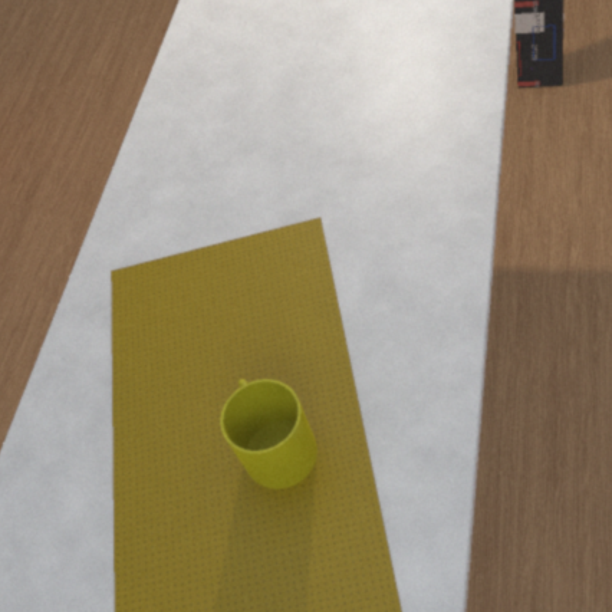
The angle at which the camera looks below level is 53 deg.
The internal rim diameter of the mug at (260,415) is 8.9cm.
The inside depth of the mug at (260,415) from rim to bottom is 9.6cm.
